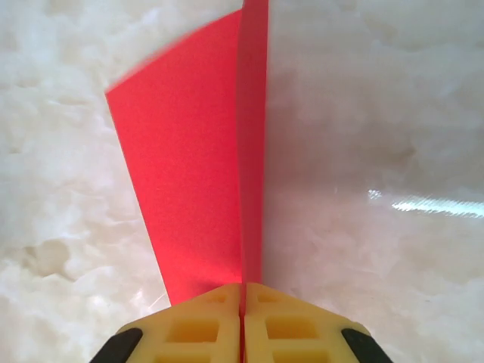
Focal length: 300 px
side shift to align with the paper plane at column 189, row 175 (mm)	left 29
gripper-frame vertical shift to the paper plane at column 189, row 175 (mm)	up 7
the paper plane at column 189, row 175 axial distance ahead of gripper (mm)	79
